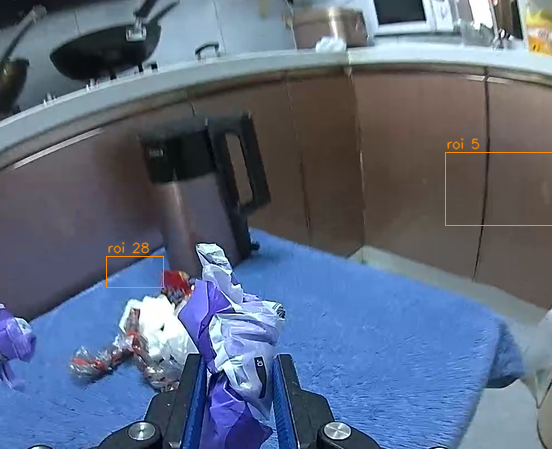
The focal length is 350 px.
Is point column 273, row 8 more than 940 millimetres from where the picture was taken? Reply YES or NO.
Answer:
YES
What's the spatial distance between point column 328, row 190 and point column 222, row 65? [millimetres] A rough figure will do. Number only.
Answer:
518
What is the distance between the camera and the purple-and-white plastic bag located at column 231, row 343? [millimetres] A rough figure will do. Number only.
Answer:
106
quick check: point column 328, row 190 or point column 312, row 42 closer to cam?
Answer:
point column 328, row 190
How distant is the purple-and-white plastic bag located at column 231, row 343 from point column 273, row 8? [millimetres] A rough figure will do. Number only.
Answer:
1743
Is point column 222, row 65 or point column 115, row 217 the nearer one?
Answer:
point column 115, row 217
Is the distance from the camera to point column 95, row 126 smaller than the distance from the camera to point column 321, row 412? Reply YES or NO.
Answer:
NO
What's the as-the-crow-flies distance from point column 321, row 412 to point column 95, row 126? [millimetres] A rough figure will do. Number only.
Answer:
617
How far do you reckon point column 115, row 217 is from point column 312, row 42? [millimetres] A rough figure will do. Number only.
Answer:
1158
